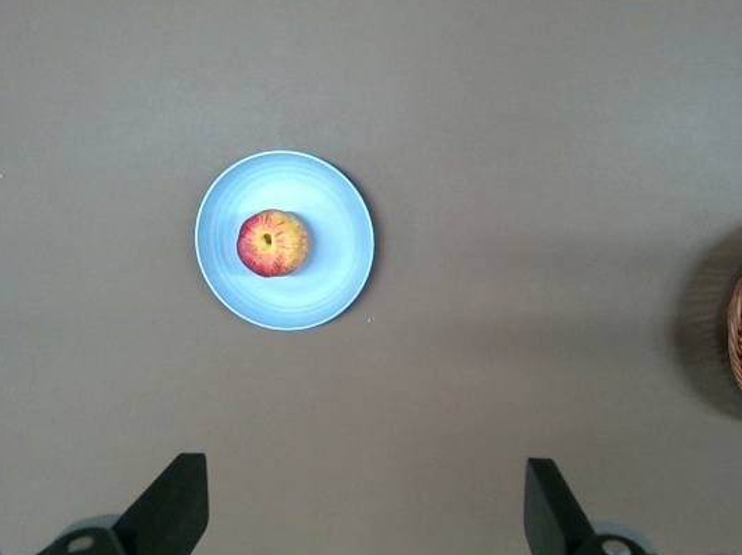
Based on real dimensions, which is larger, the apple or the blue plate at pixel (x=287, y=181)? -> blue plate
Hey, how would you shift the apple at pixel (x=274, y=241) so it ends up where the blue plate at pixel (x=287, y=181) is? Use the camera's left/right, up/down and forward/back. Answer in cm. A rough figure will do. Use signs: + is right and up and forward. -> [0, 7, 5]
